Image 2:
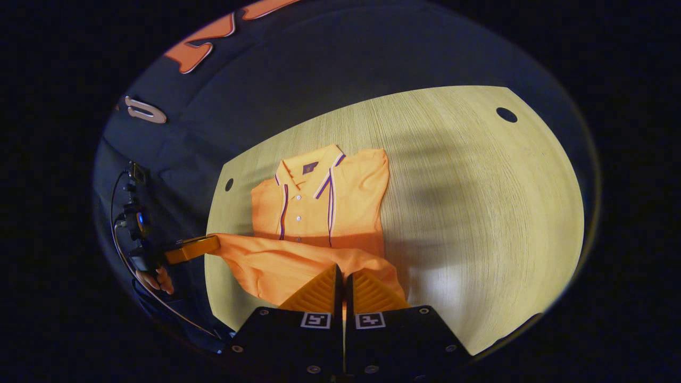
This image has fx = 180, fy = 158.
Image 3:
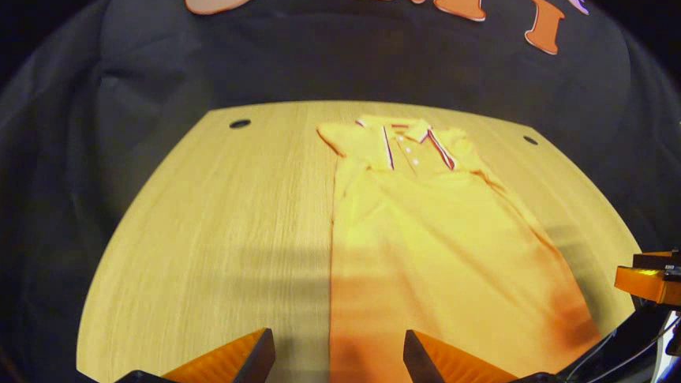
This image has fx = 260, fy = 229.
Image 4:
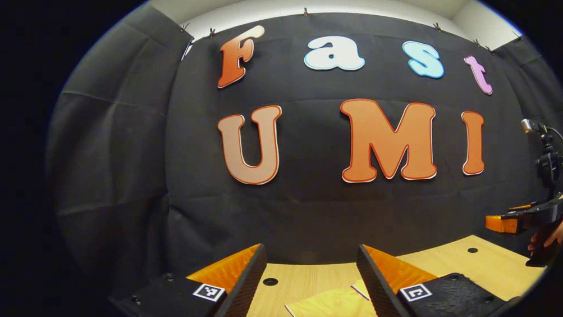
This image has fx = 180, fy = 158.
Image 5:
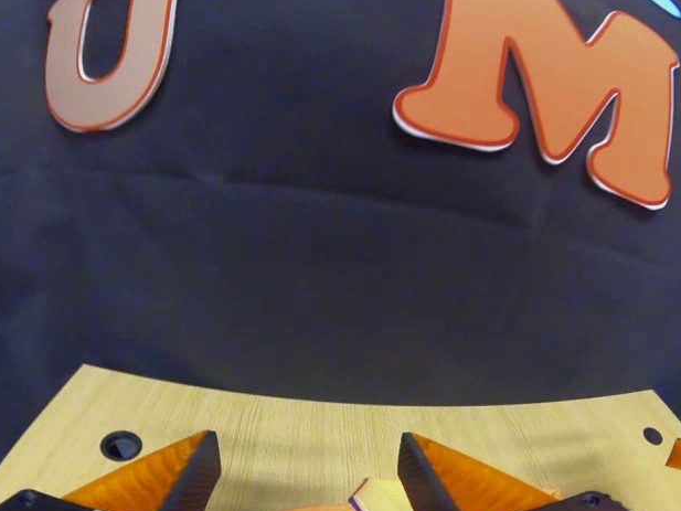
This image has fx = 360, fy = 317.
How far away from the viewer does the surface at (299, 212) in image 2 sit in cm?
The depth is 31.2 cm.
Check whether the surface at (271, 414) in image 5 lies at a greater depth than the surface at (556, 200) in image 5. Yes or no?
Yes
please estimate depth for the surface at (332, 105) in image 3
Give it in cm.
It's about 62.4 cm away.
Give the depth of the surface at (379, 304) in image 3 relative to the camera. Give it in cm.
Somewhere near 21.3 cm.
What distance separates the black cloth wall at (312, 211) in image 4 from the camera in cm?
Looks like 61.0 cm.
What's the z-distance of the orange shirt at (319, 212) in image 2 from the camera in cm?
Depth: 29.4 cm.
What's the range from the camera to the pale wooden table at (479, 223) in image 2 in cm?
17.7 cm or so.
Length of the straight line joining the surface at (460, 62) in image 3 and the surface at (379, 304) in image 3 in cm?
73.3 cm or so.
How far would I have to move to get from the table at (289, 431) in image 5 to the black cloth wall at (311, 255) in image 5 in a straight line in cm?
They're about 26.6 cm apart.
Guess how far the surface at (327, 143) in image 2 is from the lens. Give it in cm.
About 36.0 cm from the camera.
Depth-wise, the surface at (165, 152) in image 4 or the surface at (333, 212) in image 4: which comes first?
The nearer one is the surface at (333, 212) in image 4.
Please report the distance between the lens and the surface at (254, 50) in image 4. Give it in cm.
About 67.3 cm from the camera.
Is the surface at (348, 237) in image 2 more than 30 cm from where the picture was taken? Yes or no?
No
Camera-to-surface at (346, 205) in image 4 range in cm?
Roughly 58.5 cm from the viewpoint.
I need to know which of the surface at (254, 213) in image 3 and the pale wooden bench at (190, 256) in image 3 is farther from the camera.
I'd go with the surface at (254, 213) in image 3.
